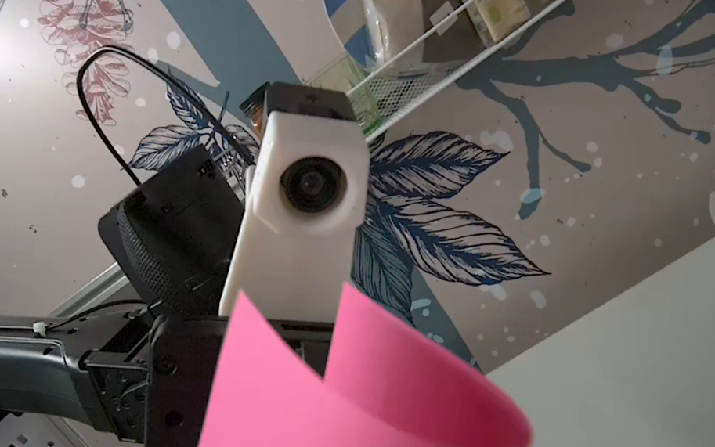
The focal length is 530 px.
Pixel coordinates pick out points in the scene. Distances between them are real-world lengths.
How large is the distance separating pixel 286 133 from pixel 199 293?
0.369ft

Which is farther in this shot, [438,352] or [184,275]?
[184,275]

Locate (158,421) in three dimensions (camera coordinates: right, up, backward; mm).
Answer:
(-77, -71, -190)

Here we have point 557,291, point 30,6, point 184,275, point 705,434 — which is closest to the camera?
point 184,275

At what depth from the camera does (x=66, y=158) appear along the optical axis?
658 millimetres

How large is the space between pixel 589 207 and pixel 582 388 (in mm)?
242

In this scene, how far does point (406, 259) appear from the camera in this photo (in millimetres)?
718

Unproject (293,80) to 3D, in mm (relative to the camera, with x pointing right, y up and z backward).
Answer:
(-81, 159, -665)

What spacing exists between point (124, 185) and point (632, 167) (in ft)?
2.115

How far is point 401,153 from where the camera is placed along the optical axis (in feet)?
2.266

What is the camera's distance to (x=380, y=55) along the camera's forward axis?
0.560m

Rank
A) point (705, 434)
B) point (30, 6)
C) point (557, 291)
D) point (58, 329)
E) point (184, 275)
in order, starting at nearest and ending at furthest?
point (184, 275)
point (58, 329)
point (705, 434)
point (30, 6)
point (557, 291)

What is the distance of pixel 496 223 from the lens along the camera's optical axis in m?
0.714

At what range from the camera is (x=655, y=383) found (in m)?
0.518

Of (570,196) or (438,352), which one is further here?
(570,196)

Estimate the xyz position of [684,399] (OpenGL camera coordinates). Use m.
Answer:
(0.291, -0.150, -0.484)

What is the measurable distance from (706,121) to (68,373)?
2.453 ft

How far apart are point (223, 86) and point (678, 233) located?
1.997 ft

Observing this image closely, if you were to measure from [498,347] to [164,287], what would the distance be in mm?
600

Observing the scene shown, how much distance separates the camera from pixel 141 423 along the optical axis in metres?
0.264

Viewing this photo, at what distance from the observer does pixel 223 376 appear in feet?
0.326

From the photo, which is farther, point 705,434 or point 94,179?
point 94,179

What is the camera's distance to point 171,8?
0.640 metres
